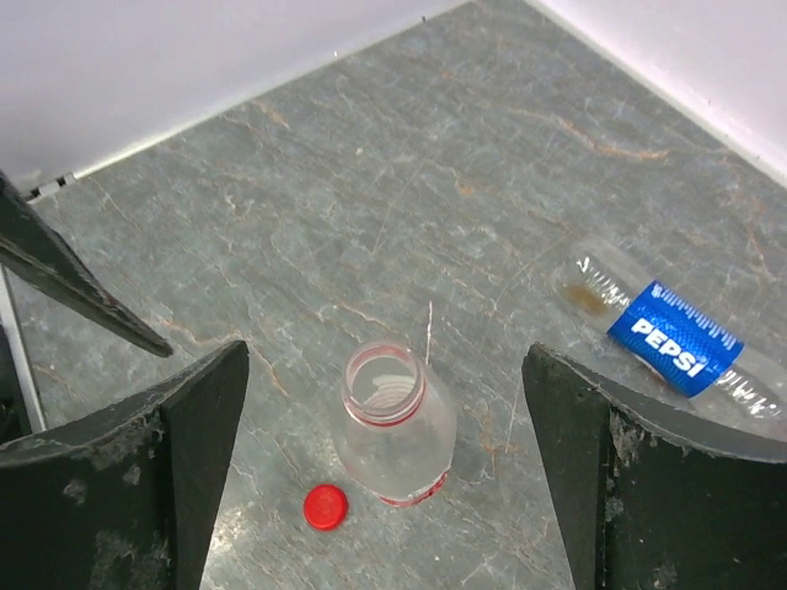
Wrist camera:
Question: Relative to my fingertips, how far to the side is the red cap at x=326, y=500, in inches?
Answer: 1.8 in to the left.

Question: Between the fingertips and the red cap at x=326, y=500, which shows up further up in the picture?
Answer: The fingertips.

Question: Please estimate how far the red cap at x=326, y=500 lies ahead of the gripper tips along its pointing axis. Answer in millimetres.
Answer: Approximately 26 mm.

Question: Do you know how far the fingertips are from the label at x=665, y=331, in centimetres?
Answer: Approximately 29.1 cm.

